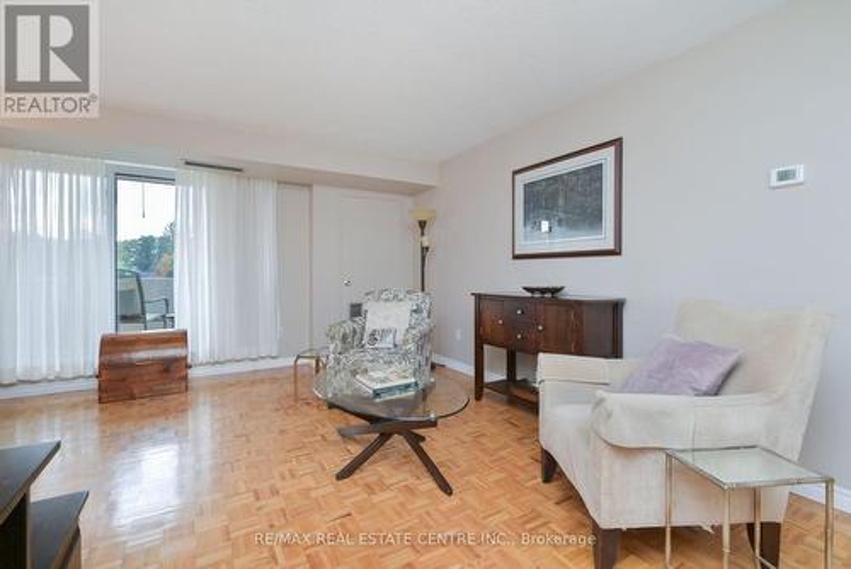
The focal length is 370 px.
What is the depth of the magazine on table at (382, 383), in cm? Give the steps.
Opposite edges: (359, 385), (416, 381)
Real size ~ 32.6 cm
Size in pixels = sqrt((416 - 359)**2 + (385 - 381)**2) = 57 px
Distance = focal length * real size / size in pixels = 370 * 32.6 / 57 = 211.6 cm
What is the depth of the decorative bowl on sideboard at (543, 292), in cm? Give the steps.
Opposite edges: (521, 287), (565, 287)
Real size ~ 32.2 cm
Size in pixels = 565 - 521 = 44 px
Distance = focal length * real size / size in pixels = 370 * 32.2 / 44 = 270.8 cm
